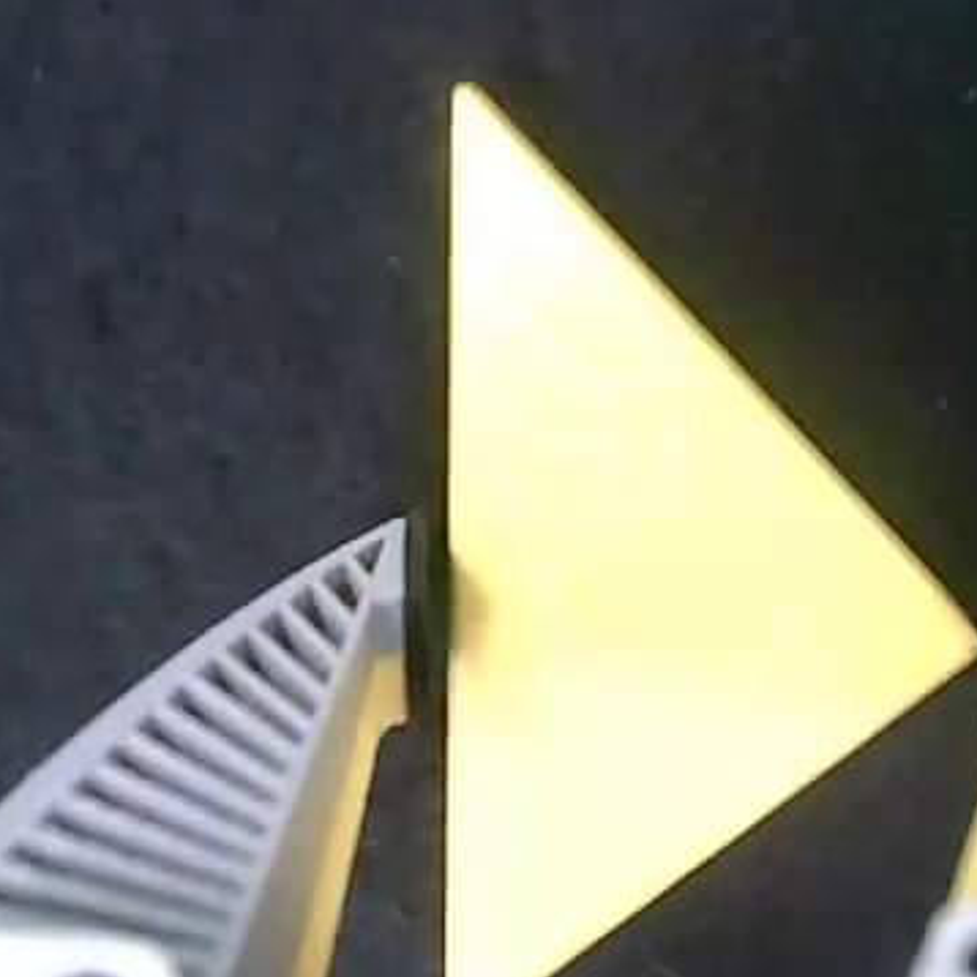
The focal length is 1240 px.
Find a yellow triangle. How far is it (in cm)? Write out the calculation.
Position in the image: (694, 620)
Edge pixels: (453, 563), (920, 566)
Span in the image = √((920 − 453)² + (566 − 563)²) = 467 px
Actual span ≈ 4.2 cm
Distance = focal length × actual span ÷ span in the image = 1240 × 4.2 ÷ 467 = 11.2 cm
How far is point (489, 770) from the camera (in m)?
0.119
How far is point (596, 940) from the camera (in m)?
0.124
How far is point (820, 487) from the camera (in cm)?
11.0
